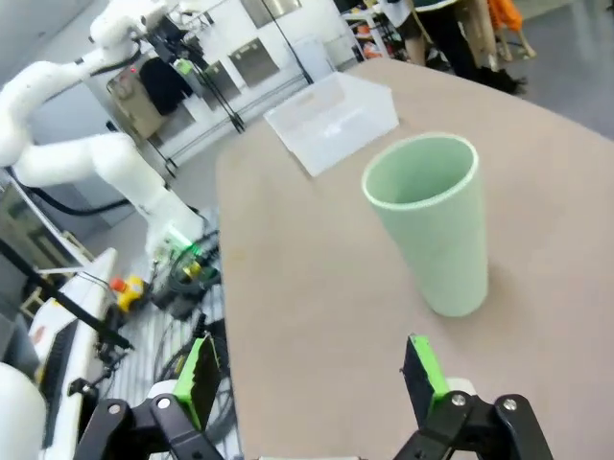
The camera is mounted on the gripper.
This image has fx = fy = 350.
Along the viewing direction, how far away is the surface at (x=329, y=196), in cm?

55.3 centimetres

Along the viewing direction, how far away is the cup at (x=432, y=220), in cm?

21.6 centimetres

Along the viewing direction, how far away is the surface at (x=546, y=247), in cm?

30.6 centimetres

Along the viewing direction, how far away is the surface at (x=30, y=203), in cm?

70.7 centimetres

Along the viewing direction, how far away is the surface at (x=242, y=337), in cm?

43.0 centimetres

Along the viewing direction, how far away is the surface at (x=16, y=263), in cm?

46.5 centimetres

